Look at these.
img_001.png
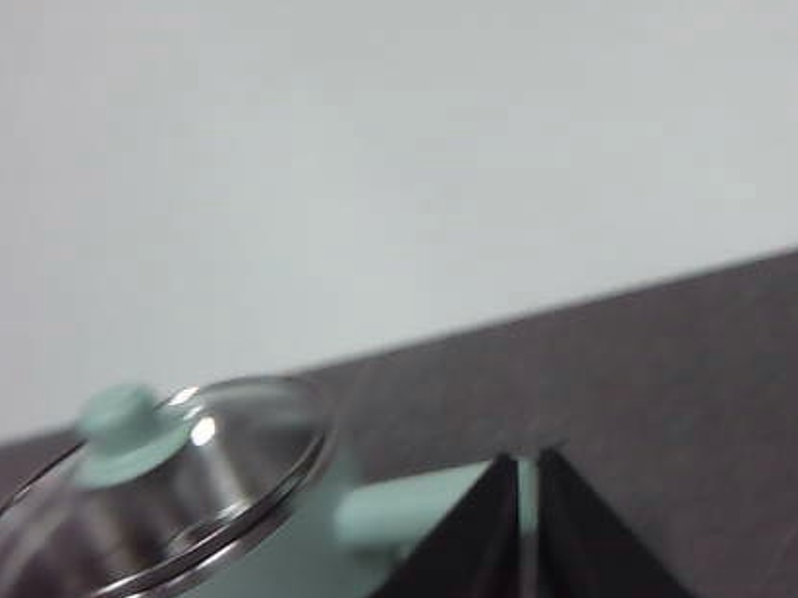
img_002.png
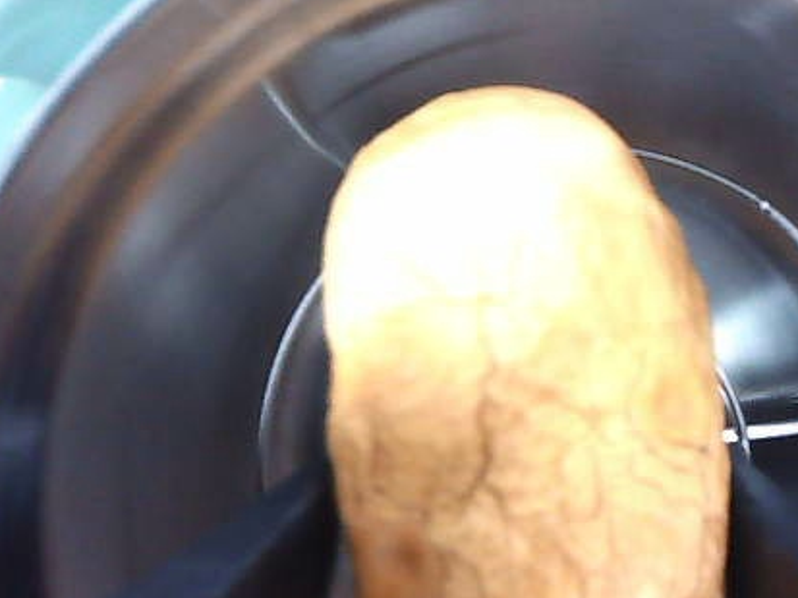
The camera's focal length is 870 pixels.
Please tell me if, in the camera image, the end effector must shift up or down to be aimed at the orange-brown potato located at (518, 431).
up
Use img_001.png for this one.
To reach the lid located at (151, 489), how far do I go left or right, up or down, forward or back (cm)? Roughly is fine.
left 15; down 13; forward 19
